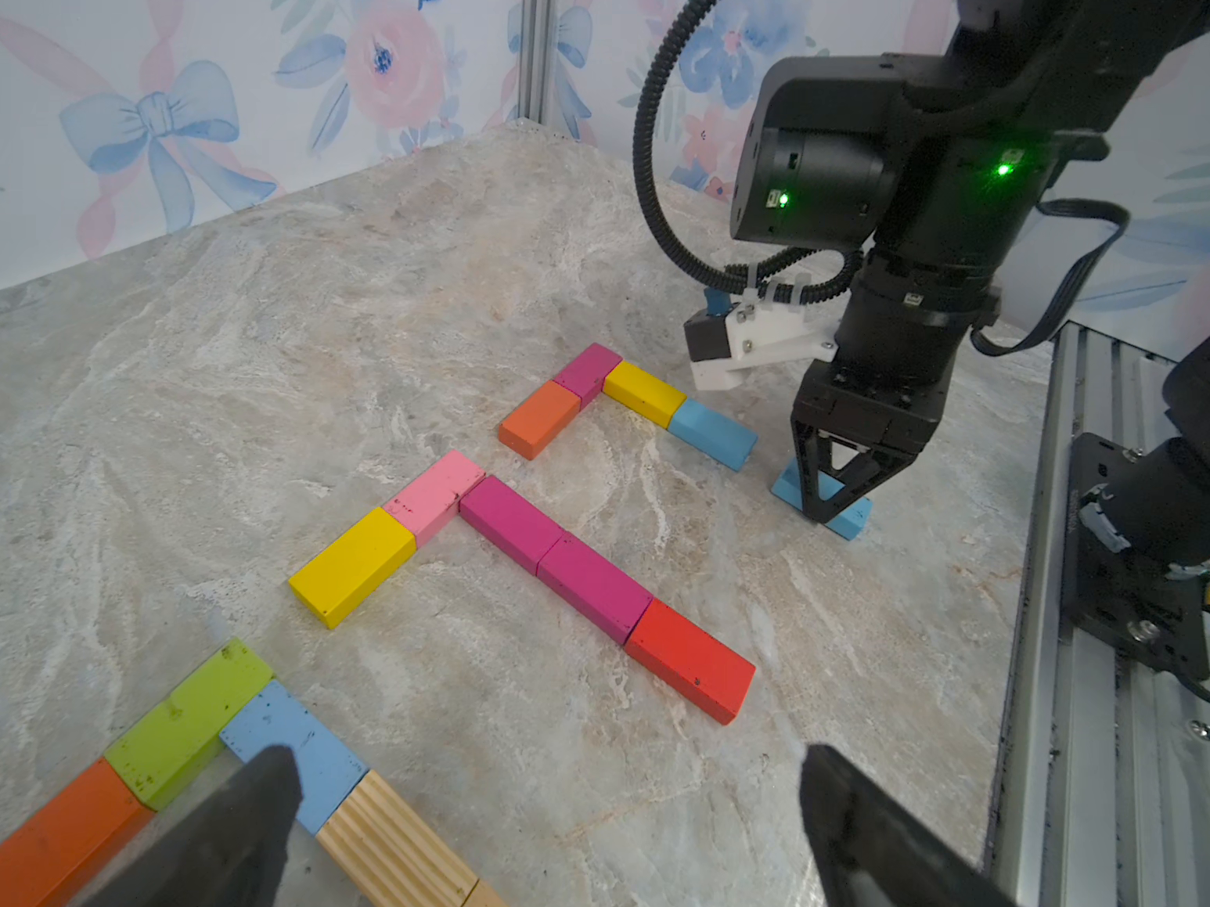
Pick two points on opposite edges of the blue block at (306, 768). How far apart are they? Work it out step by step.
Physical size ≈ 5.9 cm
Edge pixels: (243, 708), (341, 802)
Size in the image = √((341 − 243)² + (802 − 708)²) = 136 px
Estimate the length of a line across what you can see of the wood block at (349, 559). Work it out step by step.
Physical size ≈ 3.3 cm
Edge pixels: (333, 542), (376, 587)
Size in the image = √((376 − 333)² + (587 − 542)²) = 62 px
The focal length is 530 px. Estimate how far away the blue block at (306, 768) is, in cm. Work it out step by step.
Depth = focal length × physical size ÷ size in the image = 530 × 5.9 ÷ 136 = 23.0 cm
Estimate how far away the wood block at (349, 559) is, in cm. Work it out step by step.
Depth = focal length × physical size ÷ size in the image = 530 × 3.3 ÷ 62 = 28.2 cm
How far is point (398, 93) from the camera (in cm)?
62.1
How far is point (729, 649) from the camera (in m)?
0.272
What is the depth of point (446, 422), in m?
0.372
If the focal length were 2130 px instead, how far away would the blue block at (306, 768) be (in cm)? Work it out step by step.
Depth = focal length × physical size ÷ size in the image = 2130 × 5.9 ÷ 136 = 92.4 cm
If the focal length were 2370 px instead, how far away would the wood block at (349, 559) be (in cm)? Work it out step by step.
Depth = focal length × physical size ÷ size in the image = 2370 × 3.3 ÷ 62 = 126.1 cm
